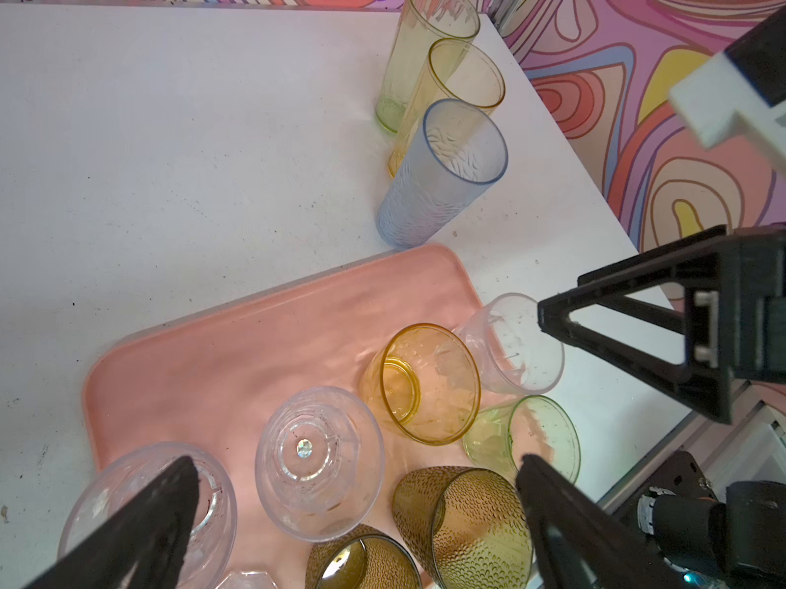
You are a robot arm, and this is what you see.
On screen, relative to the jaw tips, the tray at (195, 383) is higher.
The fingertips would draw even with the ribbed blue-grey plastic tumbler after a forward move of 293 mm.
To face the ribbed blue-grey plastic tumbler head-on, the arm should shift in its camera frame up.
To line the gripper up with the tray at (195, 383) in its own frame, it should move 136 mm to the left and 105 mm down.
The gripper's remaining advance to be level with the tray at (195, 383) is 153 mm.
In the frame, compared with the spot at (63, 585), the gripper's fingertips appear higher.
